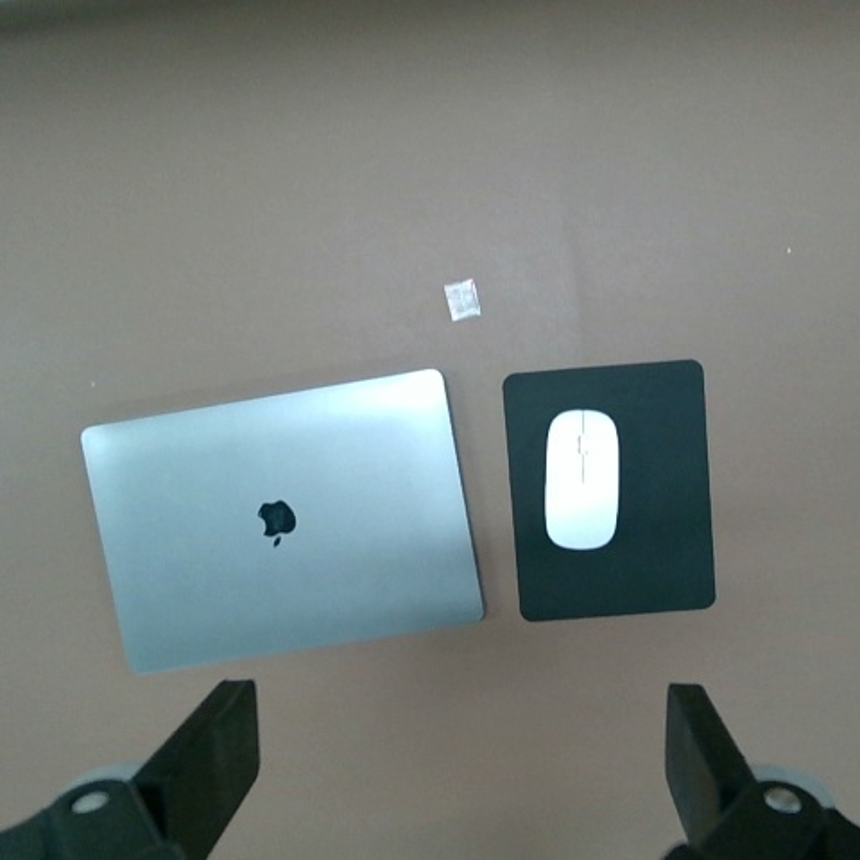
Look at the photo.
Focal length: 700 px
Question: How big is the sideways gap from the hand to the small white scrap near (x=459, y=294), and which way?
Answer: My estimate is 0.029 m to the left.

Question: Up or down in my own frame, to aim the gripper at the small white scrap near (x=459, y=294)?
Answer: Move up.

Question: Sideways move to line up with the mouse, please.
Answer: From here, 0.071 m to the right.

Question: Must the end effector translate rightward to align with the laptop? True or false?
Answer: False

